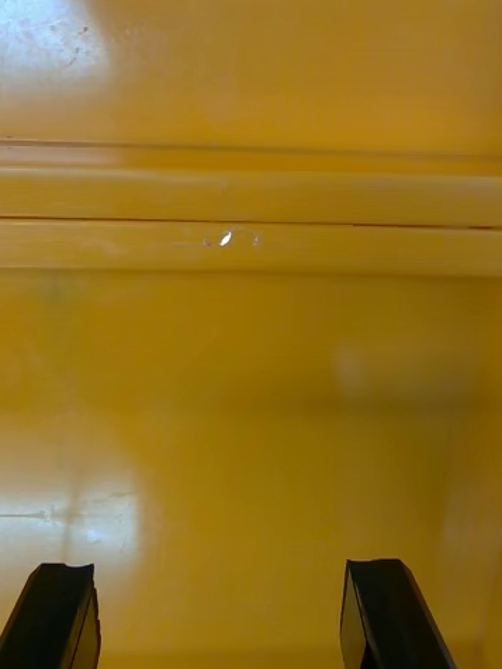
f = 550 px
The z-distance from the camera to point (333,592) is 30 centimetres.
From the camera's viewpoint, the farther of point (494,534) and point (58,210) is point (494,534).
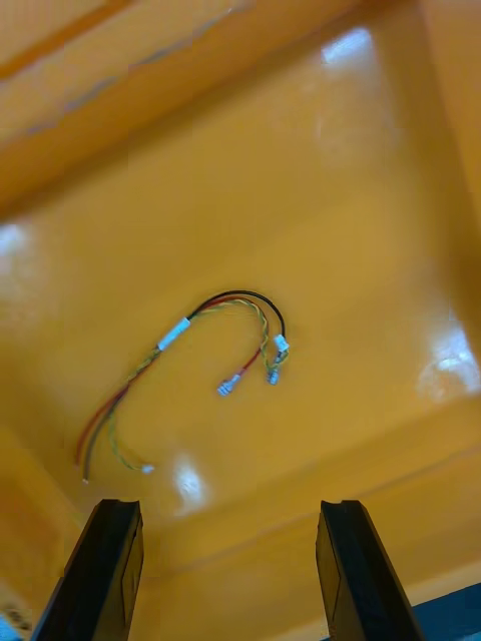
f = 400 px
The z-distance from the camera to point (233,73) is 18 centimetres.
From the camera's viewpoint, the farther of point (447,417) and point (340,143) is point (447,417).
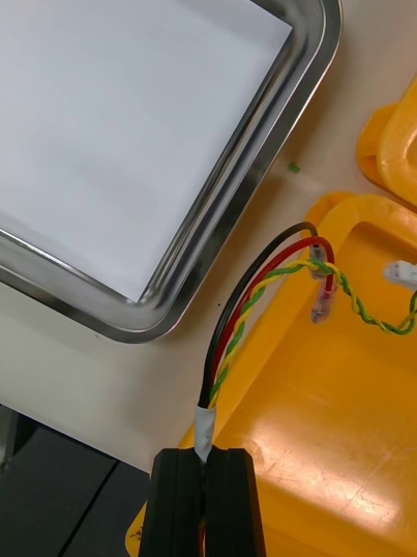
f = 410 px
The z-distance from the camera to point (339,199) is 27 centimetres.
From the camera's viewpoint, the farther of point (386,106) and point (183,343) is point (183,343).
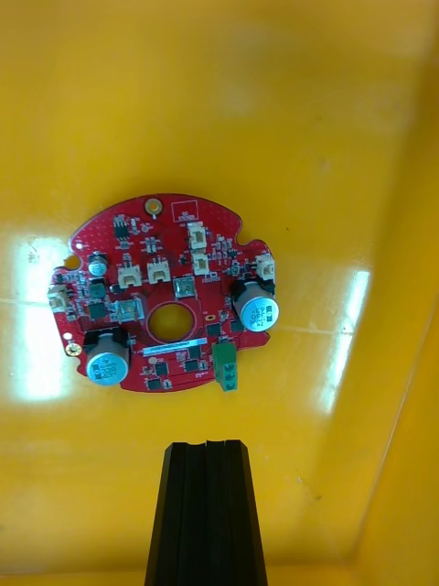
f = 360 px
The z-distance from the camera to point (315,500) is 21 centimetres.
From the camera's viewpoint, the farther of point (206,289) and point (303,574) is point (303,574).
